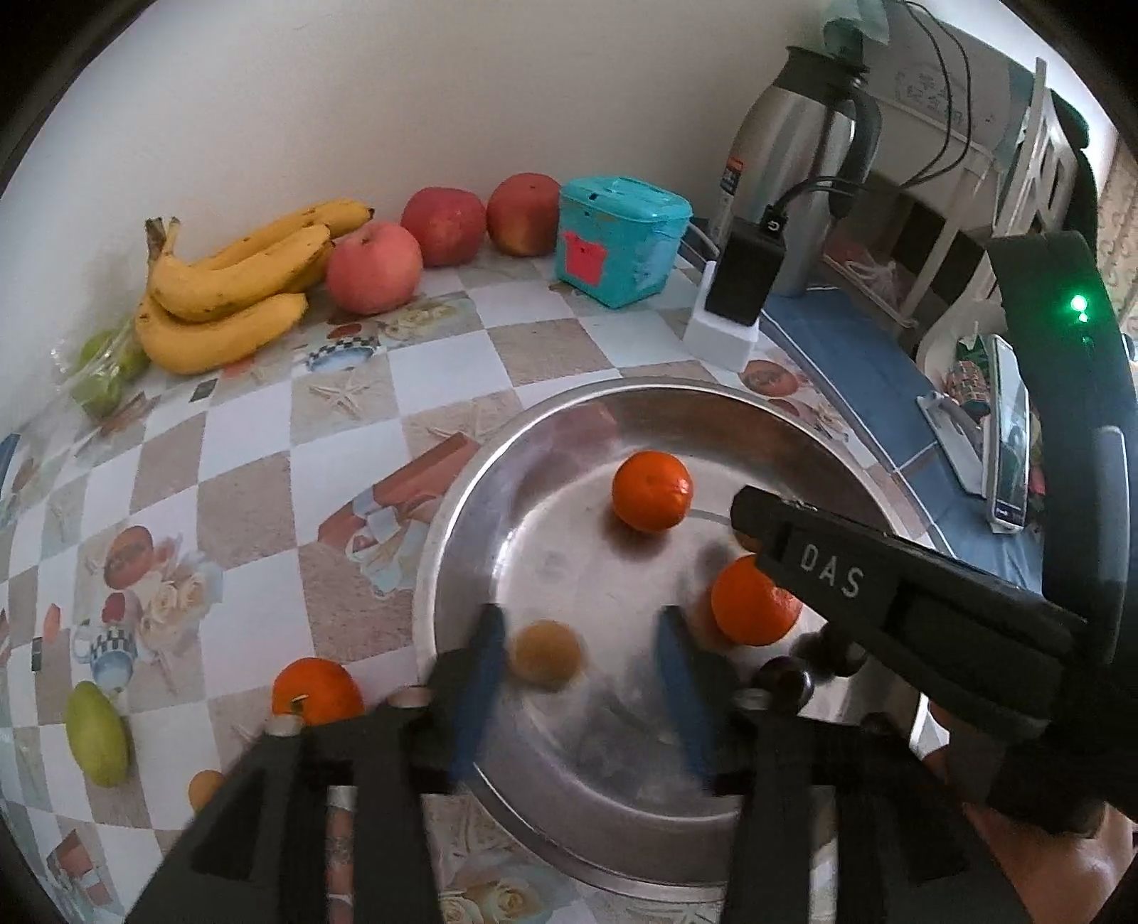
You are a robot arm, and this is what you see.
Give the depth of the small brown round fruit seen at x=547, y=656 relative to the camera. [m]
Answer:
0.153 m.
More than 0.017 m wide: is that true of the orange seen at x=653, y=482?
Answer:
Yes.
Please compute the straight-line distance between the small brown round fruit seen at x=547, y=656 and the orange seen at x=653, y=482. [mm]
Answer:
84 mm.
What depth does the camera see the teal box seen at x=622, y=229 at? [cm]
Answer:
24.8 cm.
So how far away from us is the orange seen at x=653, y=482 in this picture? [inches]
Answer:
7.2 in.
